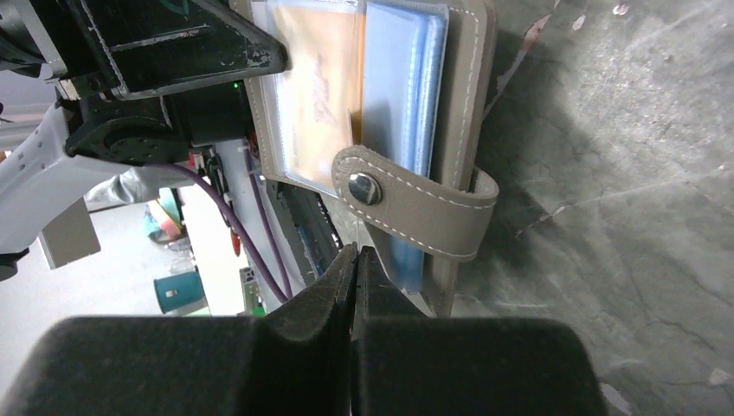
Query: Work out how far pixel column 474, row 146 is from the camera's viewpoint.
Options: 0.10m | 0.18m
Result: 0.10m
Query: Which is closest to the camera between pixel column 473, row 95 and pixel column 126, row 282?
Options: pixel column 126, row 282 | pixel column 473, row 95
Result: pixel column 473, row 95
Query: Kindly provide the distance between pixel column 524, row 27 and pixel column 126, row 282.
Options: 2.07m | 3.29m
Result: 3.29m
